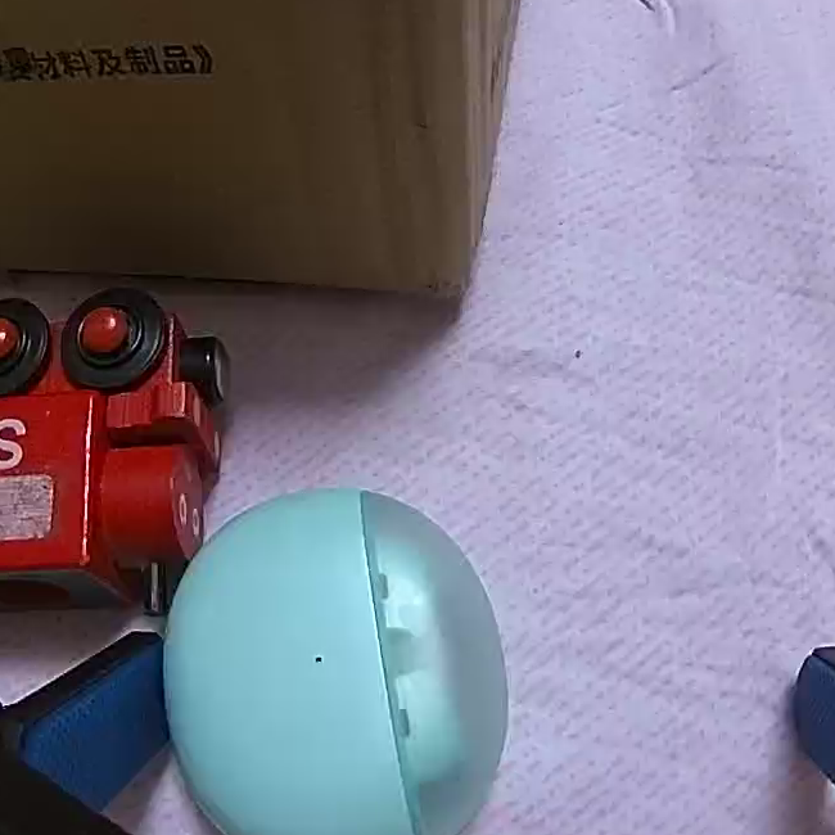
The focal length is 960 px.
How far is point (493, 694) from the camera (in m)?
0.12
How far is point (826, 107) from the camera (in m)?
0.21
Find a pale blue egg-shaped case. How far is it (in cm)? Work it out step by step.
Position in the image: (334, 684)
Edge pixels: (166, 691), (506, 675)
Size in pixels = √((506 − 166)² + (691 − 675)²) = 340 px
True size ≈ 4.6 cm
Depth = focal length × true size ÷ size in pixels = 960 × 4.6 ÷ 340 = 13.0 cm
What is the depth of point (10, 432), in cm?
13.6
